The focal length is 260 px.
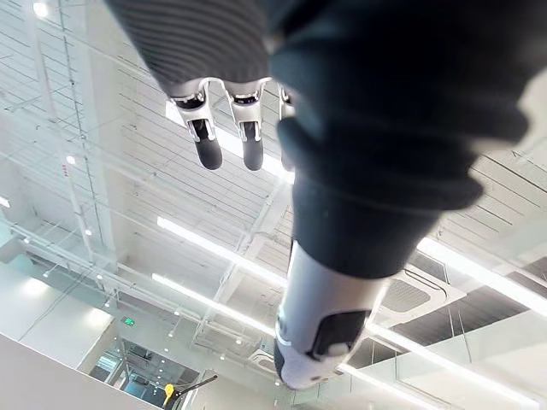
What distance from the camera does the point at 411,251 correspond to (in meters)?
0.057

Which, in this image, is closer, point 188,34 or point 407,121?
point 407,121

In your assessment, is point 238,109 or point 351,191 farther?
point 238,109

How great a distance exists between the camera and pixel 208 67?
7.5cm

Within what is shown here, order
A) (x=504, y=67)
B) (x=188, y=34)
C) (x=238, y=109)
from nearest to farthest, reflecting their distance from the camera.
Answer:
(x=504, y=67) → (x=188, y=34) → (x=238, y=109)

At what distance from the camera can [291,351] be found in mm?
71

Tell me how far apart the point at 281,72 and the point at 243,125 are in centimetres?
10.0

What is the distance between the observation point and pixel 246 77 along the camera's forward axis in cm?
7.9

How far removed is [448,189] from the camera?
0.152ft

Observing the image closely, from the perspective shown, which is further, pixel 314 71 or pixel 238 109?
pixel 238 109

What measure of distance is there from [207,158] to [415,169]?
0.155 meters

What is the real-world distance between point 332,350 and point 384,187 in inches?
1.73

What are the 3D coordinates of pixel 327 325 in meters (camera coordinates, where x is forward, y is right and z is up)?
(0.062, 0.011, -0.027)

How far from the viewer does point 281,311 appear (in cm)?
7.1

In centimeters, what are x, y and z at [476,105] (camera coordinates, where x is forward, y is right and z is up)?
(4.2, 3.1, 1.7)

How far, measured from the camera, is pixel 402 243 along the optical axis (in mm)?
53

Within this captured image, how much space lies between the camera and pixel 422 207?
48 millimetres

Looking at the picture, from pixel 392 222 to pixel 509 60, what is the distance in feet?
0.099

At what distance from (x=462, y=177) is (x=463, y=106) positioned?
0.51 inches

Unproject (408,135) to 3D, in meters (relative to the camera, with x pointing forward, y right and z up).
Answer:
(0.043, 0.021, 0.013)

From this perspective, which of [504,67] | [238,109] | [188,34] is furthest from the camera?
[238,109]

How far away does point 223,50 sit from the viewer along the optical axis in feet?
0.223

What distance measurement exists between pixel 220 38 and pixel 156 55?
0.020m
